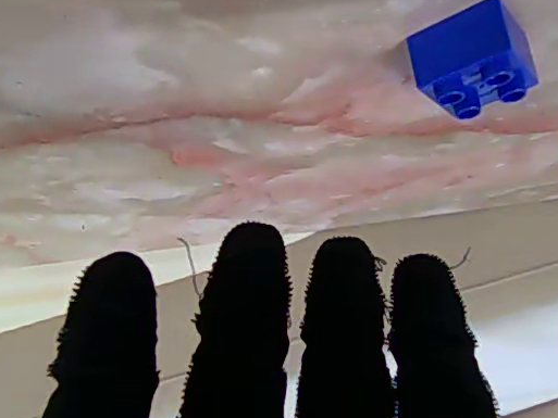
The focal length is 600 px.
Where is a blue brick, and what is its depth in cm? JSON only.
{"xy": [472, 57], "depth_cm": 18.8}
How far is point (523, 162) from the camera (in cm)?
34.5
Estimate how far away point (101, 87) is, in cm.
19.9
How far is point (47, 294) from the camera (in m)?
0.37
